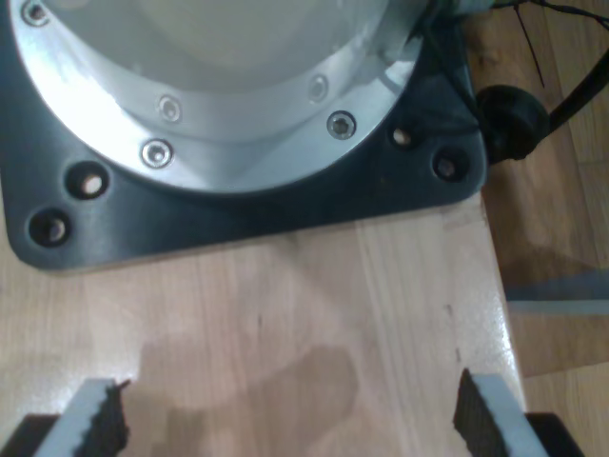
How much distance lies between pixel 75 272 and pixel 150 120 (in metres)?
0.069

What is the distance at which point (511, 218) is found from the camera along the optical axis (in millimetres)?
991

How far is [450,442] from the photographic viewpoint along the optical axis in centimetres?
18.1

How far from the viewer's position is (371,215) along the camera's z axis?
182 millimetres

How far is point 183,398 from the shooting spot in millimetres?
175

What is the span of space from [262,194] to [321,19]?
3.18 inches

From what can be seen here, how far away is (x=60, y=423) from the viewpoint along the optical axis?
0.109 m

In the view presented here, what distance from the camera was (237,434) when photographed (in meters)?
0.175

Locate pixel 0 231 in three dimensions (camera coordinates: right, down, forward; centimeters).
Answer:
(-9.0, 0.0, 17.3)

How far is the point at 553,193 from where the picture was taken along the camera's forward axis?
1001 mm

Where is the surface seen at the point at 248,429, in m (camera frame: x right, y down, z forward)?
(-0.017, 0.059, 0.176)

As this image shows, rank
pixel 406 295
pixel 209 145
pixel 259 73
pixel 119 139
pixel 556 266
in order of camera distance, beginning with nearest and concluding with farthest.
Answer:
1. pixel 259 73
2. pixel 209 145
3. pixel 119 139
4. pixel 406 295
5. pixel 556 266

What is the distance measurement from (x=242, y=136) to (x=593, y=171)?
3.350 ft

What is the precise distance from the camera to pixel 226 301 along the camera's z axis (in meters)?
0.179

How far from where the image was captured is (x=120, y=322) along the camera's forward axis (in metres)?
0.175

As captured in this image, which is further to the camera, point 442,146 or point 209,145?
point 442,146

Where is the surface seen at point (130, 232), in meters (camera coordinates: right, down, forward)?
(-0.052, 0.000, 0.173)

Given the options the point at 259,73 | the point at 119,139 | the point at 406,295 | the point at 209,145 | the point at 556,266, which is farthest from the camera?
the point at 556,266

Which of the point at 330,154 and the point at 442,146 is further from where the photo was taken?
the point at 442,146

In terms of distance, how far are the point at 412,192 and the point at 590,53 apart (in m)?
1.023
